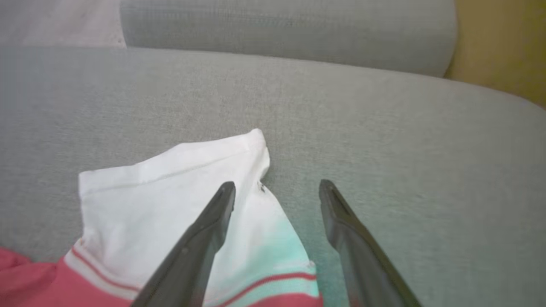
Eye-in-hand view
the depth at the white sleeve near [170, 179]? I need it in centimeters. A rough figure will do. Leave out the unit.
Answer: 14
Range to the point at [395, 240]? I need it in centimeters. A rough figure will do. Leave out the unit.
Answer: 13
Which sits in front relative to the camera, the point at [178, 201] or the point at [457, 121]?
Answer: point at [178, 201]
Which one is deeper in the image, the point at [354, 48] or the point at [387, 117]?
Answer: point at [354, 48]
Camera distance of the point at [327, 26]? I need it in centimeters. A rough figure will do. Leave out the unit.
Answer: 28
